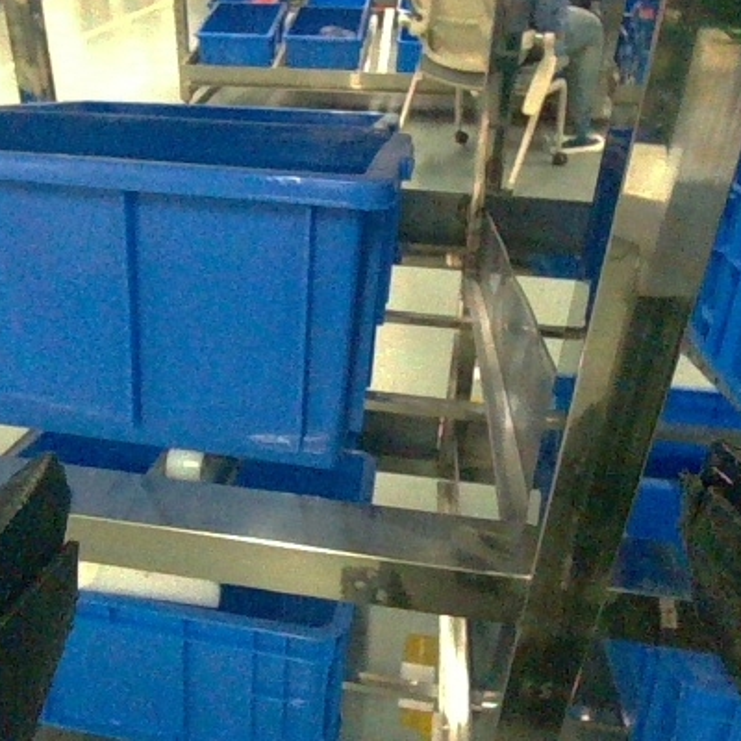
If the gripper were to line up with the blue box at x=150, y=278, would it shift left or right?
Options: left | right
left
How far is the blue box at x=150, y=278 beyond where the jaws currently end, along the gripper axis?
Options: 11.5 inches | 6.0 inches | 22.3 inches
11.5 inches
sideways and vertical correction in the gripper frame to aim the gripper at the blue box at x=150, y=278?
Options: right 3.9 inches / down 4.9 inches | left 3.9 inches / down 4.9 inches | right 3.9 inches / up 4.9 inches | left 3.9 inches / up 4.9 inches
left 3.9 inches / down 4.9 inches
